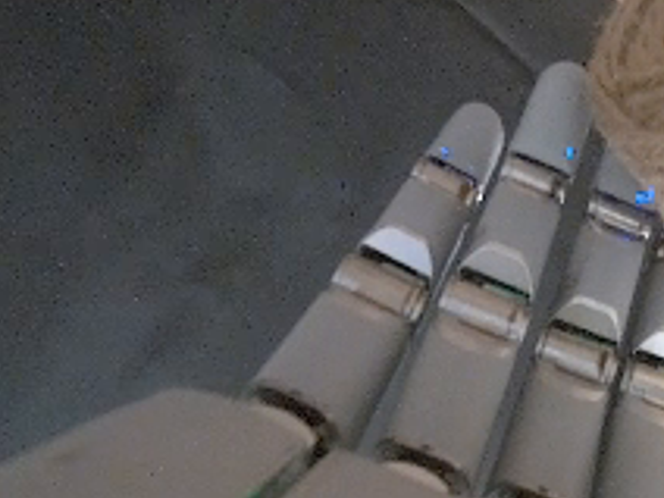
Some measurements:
[request] Which has the larger distance to the camera, the point at (36, 54) or the point at (487, 418)?
[reply] The point at (36, 54).
[request] Which has the larger distance to the camera, the point at (126, 136) or the point at (634, 402)?
[reply] The point at (126, 136).
[request] Could you tell me how far apart the point at (36, 54) and the point at (487, 418) really are?
[reply] 35.4 centimetres.
[request] Tell me the distance between the point at (324, 161) and the point at (189, 145).
[reply] 6.5 centimetres.
[request] 20 centimetres — is the point at (189, 145) closer than that to the camera? (Y/N)
[reply] N.
